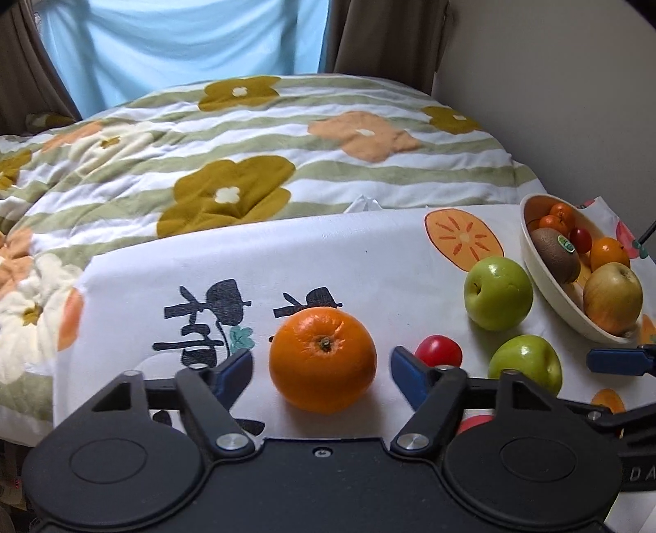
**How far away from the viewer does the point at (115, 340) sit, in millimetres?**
The camera sees the point at (115, 340) at a depth of 175 mm.

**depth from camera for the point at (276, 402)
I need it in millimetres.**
Along the camera's viewing axis, the point at (276, 402) is 168 mm out.

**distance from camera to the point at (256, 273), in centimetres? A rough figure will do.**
The point at (256, 273) sits 22 cm from the camera.

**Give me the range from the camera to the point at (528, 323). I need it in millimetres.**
From where the picture was taken, the point at (528, 323) is about 216 mm away.

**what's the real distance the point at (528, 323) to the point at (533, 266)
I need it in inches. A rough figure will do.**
The 3D distance between the point at (528, 323) and the point at (533, 266) comes to 2 in.

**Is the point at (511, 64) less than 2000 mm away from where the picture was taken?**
Yes.

